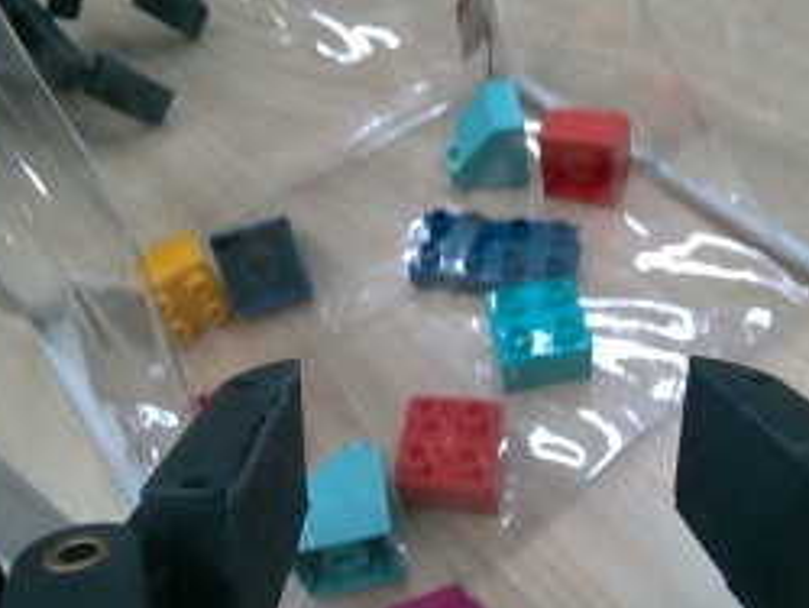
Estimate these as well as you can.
Operator: Compared with the blue brick at (542, 331), which side is the turquoise block at (351, 557) on in the image, left or right?
Robot: Left
Operator: Is the blue brick at (542, 331) narrow enough to fit between gripper fingers opened all the way to 5 centimeters? True or false?
Robot: True
Operator: Which way, up or down in the image, would the turquoise block at (351, 557) have to slide to end up at the blue brick at (542, 331)?
Robot: Up
